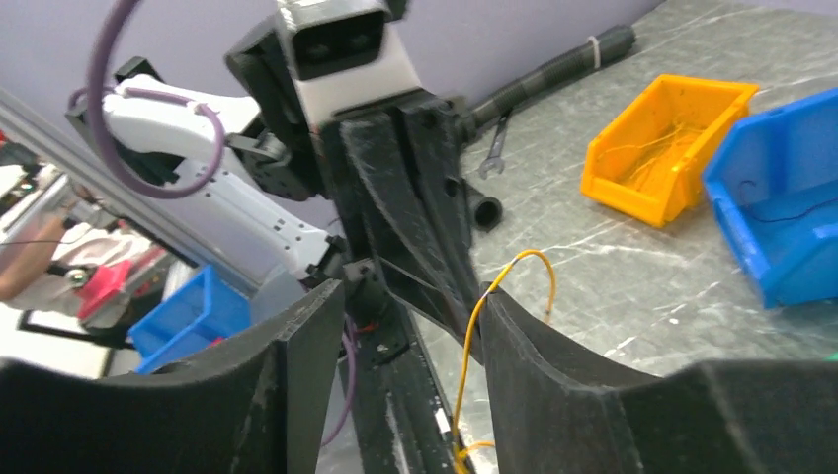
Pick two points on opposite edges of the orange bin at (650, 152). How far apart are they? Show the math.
Physical size ≈ 18.8 cm
Opposite edges: (623, 212), (697, 78)
Size in pixels = sqrt((697 - 623)^2 + (212 - 78)^2) = 153 px
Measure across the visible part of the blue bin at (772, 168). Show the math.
Physical size ≈ 18.0 cm
Opposite edges: (770, 111), (770, 307)
Size in pixels = 307 - 111 = 196 px
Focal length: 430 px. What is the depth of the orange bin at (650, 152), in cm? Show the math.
Depth = focal length * physical size / size in pixels = 430 * 18.8 / 153 = 52.8 cm
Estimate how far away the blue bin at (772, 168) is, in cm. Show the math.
Depth = focal length * physical size / size in pixels = 430 * 18.0 / 196 = 39.5 cm
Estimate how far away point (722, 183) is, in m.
0.444
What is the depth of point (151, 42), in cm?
62.5
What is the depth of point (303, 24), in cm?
16.3
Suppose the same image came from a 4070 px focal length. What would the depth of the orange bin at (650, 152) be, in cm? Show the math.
Depth = focal length * physical size / size in pixels = 4070 * 18.8 / 153 = 500.1 cm
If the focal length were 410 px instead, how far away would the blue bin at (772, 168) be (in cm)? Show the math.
Depth = focal length * physical size / size in pixels = 410 * 18.0 / 196 = 37.7 cm
